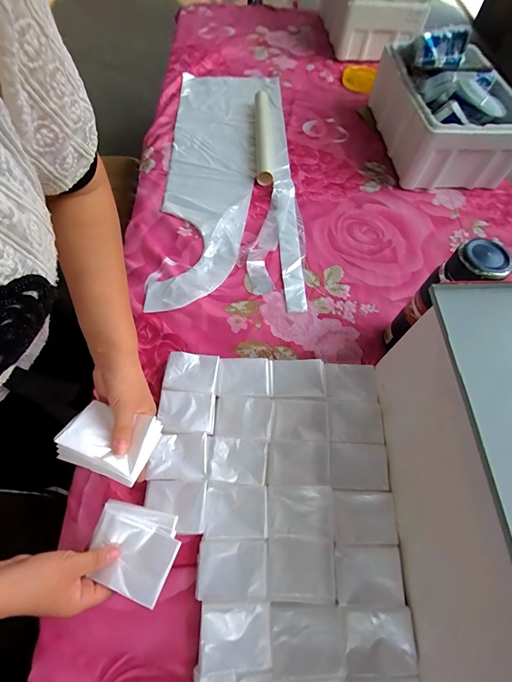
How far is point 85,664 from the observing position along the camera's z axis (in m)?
0.384

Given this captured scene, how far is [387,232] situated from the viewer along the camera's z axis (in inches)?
28.62

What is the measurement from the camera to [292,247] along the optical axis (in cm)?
70.7

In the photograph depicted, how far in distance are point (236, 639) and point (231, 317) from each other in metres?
0.464

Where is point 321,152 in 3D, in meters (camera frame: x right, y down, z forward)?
(0.169, -0.484, 0.834)

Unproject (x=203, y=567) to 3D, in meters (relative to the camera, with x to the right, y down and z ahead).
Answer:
(-0.067, 0.292, 0.418)

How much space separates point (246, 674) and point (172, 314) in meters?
0.522

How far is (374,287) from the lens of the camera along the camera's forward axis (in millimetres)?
677

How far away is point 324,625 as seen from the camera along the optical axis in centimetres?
39.5

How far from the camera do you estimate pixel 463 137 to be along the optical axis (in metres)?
0.622

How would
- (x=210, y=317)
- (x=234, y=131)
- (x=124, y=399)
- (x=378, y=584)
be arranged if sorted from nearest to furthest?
(x=124, y=399) < (x=378, y=584) < (x=210, y=317) < (x=234, y=131)

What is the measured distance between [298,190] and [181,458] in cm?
65.4

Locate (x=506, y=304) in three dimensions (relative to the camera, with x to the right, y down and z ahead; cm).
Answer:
(27.5, -4.0, 35.7)

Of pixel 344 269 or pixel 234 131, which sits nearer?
pixel 344 269

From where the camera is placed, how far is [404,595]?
412 mm

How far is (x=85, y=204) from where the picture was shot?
325 millimetres

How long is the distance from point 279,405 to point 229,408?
0.080m

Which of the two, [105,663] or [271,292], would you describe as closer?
[105,663]

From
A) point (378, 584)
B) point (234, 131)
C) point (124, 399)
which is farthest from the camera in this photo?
point (234, 131)

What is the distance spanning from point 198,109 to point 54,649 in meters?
1.137

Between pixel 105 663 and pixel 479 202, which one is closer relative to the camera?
pixel 105 663

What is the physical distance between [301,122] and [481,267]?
2.278 feet

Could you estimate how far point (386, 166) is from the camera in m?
0.802
